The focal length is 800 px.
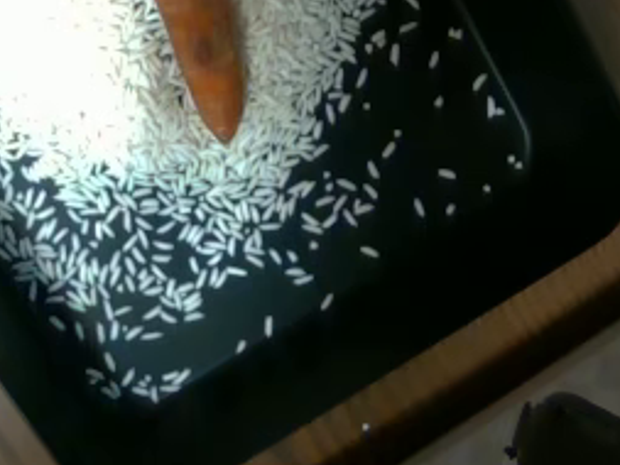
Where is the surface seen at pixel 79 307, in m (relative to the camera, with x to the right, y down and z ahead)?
(-0.074, 0.024, 0.249)

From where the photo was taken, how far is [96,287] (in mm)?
249

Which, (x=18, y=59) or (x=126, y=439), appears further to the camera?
(x=126, y=439)

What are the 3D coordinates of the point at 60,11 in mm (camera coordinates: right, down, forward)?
(-74, -66, 224)

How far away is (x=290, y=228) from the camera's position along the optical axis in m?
0.261

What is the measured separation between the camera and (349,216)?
0.870ft

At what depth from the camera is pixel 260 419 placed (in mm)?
246

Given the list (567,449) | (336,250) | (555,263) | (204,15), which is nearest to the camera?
(567,449)

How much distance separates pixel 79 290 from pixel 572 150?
0.158 metres

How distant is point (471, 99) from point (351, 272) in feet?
0.222

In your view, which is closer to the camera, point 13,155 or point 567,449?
point 567,449

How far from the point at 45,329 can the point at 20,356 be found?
0.042 ft

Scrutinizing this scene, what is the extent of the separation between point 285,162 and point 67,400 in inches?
4.05

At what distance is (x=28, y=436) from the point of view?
0.848 ft

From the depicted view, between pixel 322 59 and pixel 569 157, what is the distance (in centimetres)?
8.1

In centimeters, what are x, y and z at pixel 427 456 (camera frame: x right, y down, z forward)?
(3.8, 7.6, 29.6)

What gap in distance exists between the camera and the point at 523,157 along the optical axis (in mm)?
277

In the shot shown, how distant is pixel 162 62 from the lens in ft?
0.775

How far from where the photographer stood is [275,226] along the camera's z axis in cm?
25.9

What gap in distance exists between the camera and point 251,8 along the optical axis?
0.239 meters

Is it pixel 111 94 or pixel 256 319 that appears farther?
pixel 256 319

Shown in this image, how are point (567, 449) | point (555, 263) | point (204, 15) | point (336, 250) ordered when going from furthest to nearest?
1. point (336, 250)
2. point (555, 263)
3. point (204, 15)
4. point (567, 449)
